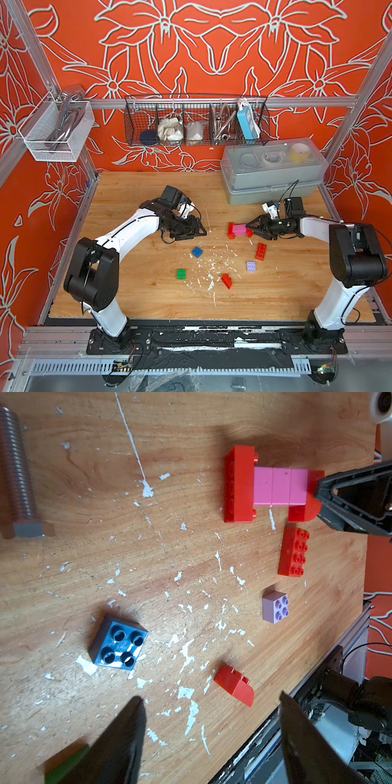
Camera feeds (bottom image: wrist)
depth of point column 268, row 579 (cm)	30
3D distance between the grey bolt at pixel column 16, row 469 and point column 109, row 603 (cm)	10
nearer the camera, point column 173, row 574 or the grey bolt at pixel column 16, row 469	grey bolt at pixel column 16, row 469
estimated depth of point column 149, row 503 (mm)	186
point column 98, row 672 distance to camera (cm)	19
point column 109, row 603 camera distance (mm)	181
